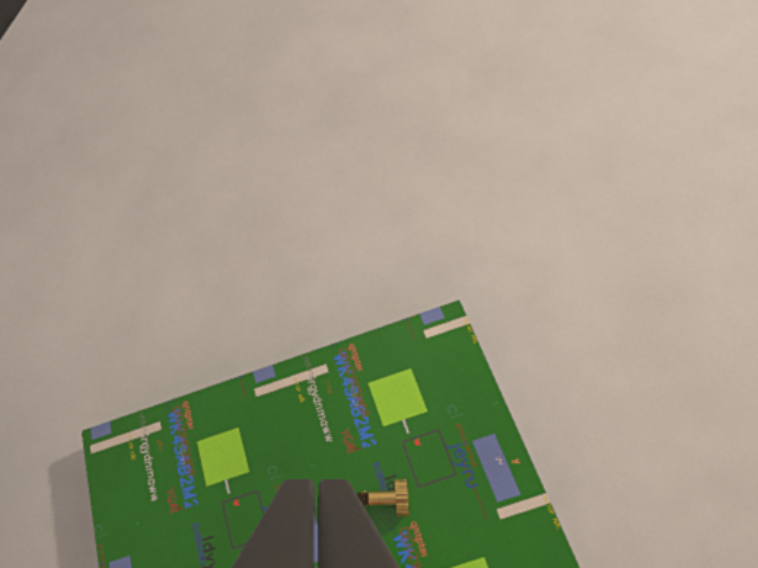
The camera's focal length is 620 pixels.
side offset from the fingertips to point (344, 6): 1.6cm right
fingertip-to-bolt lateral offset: 2.8cm right
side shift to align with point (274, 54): 2.7cm left
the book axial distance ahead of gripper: 13.1cm
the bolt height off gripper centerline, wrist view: 6.6cm down
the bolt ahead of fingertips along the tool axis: 9.8cm
